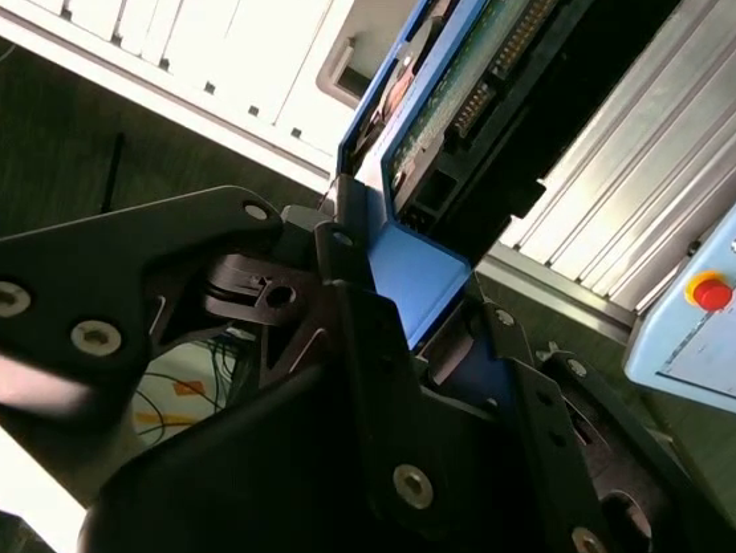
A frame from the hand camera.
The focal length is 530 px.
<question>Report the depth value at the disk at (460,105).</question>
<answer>Approximately 4.9 inches.</answer>
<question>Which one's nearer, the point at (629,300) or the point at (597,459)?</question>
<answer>The point at (597,459).</answer>
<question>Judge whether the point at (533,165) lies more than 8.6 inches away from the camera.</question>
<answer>no</answer>
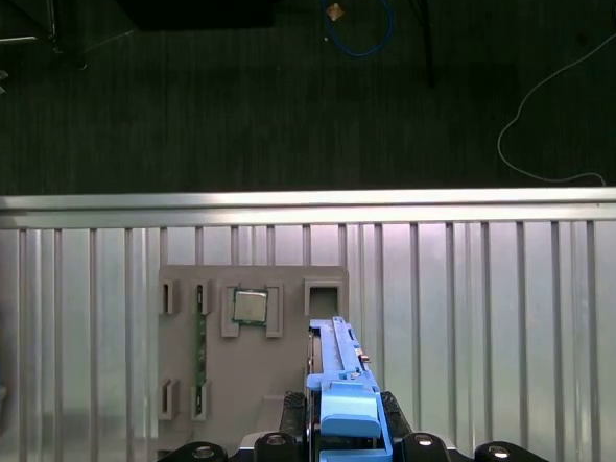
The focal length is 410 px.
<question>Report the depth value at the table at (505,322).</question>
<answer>Approximately 17.9 inches.</answer>
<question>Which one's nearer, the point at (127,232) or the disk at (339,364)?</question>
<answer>The disk at (339,364).</answer>
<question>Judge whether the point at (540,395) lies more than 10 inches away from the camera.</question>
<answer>yes</answer>
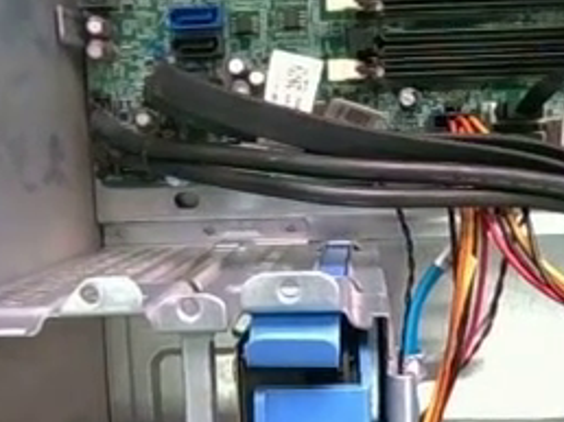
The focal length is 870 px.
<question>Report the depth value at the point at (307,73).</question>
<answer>Approximately 8.7 inches.</answer>
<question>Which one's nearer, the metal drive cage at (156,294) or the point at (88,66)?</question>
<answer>The metal drive cage at (156,294).</answer>
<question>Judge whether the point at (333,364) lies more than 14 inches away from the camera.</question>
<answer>no</answer>
